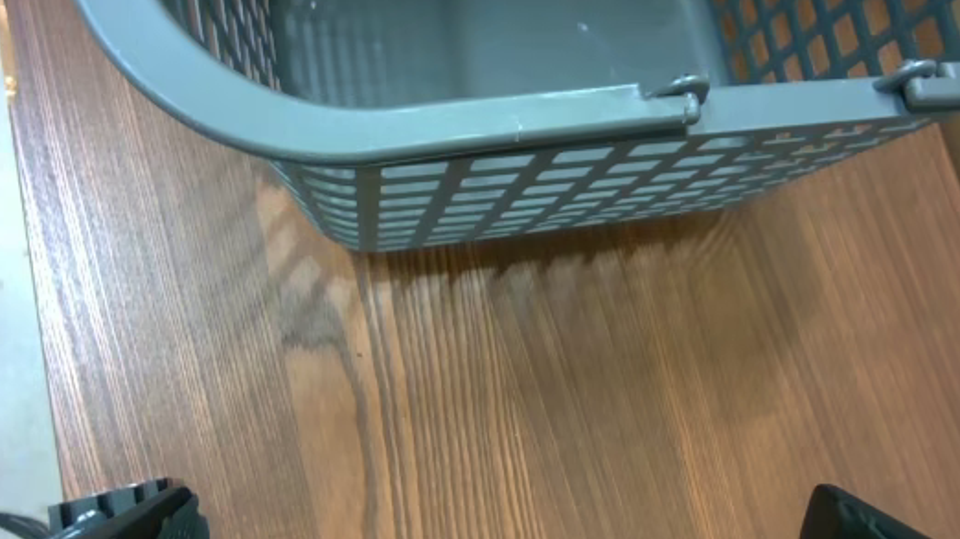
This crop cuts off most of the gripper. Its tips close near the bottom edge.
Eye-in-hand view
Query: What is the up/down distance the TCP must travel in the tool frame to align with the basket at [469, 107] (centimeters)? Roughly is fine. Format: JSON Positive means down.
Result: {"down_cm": -5}
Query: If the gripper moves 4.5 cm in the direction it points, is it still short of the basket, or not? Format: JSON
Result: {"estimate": true}
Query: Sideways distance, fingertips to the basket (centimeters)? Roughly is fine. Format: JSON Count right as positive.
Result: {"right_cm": -1}
